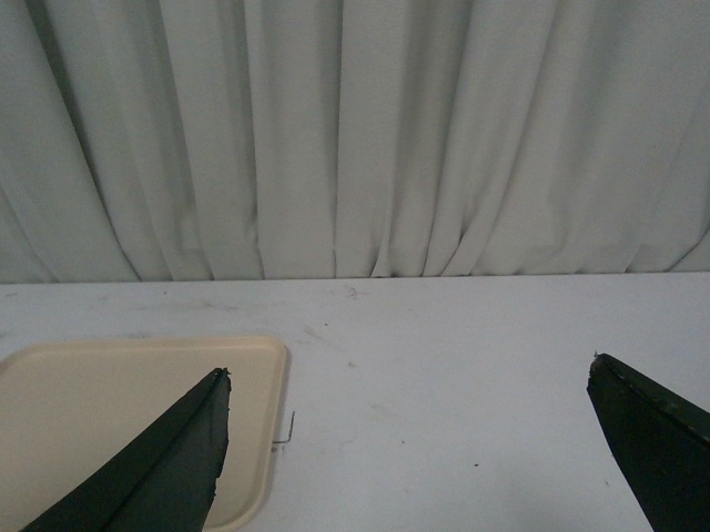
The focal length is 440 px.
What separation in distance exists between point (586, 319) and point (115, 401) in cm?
54.2

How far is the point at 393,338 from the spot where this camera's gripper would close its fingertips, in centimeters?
42.3

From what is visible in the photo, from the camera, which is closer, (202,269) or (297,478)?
(297,478)

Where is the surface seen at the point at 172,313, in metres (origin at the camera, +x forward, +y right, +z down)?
(0.565, -0.235, 0.054)

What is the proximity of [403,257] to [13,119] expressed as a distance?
481 millimetres

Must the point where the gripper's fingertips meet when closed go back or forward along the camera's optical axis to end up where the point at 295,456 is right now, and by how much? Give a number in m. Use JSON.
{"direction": "forward", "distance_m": 0.279}

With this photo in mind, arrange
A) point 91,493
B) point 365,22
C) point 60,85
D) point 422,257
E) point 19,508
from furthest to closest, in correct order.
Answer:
1. point 422,257
2. point 60,85
3. point 365,22
4. point 19,508
5. point 91,493

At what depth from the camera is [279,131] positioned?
49.1cm

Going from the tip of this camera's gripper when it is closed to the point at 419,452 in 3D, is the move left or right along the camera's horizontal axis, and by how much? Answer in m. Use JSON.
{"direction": "right", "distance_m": 0.048}

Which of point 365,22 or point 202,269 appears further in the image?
point 202,269

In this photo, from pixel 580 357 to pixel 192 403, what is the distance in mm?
499

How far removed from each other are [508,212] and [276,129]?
0.30m

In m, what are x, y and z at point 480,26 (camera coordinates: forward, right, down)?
(0.430, 0.123, -0.241)

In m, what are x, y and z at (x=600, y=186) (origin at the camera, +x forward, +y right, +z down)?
(0.543, 0.304, -0.105)

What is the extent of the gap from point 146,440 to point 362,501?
31.3 cm

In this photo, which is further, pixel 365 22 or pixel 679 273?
pixel 679 273

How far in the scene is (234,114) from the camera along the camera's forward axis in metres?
0.48

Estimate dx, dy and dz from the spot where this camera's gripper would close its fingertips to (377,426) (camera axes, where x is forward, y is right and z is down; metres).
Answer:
(0.308, 0.013, 0.121)

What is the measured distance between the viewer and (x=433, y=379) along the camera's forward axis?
46.1 cm

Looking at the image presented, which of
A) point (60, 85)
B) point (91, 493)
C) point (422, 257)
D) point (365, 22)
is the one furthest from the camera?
point (422, 257)

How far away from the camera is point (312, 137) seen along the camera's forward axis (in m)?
0.50

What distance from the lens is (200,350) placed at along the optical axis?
499mm

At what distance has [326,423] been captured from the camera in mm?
410

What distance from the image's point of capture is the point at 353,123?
0.48 meters

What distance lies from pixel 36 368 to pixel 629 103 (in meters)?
0.71

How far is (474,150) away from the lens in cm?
50.5

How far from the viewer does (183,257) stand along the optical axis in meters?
0.60
